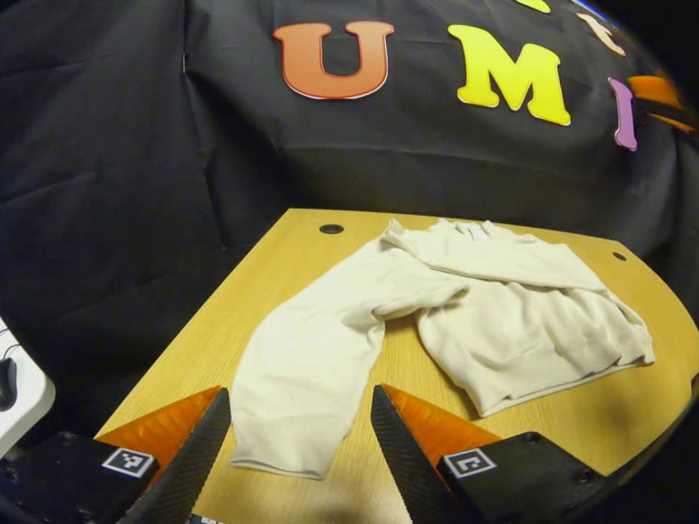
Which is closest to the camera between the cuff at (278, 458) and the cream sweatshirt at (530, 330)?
It looks like the cuff is nearer.
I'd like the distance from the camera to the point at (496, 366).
25.2 cm.
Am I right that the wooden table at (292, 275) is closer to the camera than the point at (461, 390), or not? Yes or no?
No.
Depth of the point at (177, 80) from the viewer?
It's roughly 52.5 cm from the lens.
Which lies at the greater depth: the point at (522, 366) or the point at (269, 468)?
The point at (522, 366).
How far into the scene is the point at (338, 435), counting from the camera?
Looks like 19.1 cm.
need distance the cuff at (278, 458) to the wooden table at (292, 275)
29.3 cm or so.
